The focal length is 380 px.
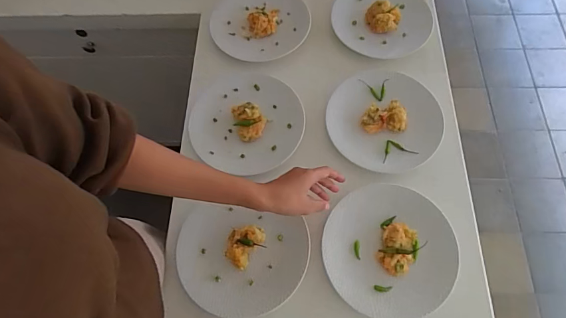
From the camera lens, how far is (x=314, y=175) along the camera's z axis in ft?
1.781

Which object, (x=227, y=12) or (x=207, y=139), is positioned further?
(x=227, y=12)

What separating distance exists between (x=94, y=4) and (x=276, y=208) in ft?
2.259

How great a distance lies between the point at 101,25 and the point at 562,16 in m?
2.130

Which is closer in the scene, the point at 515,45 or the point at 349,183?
the point at 349,183

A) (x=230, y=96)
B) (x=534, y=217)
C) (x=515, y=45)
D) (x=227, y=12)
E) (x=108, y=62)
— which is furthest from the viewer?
(x=515, y=45)

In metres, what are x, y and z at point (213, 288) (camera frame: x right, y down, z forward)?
(-0.105, 0.195, 0.586)

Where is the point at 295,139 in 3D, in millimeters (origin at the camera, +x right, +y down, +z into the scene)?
(23, -35, 685)

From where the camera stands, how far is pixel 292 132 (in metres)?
0.689

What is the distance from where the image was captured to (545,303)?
1292 mm

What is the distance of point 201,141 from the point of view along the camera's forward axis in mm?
690

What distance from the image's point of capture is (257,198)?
49.9 centimetres

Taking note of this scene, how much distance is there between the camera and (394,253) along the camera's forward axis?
0.575 meters

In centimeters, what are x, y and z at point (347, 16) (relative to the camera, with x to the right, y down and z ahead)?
(13.7, -30.1, 78.9)

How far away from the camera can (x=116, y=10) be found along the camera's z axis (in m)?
0.864

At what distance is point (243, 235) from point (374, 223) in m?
0.211

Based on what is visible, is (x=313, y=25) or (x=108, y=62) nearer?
(x=313, y=25)

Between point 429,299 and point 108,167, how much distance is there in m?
0.466

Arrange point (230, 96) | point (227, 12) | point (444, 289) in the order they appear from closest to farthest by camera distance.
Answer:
point (444, 289)
point (230, 96)
point (227, 12)

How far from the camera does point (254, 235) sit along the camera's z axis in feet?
1.959

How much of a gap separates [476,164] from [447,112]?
921 millimetres

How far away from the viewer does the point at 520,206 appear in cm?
141.0

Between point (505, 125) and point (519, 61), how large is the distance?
39.0cm
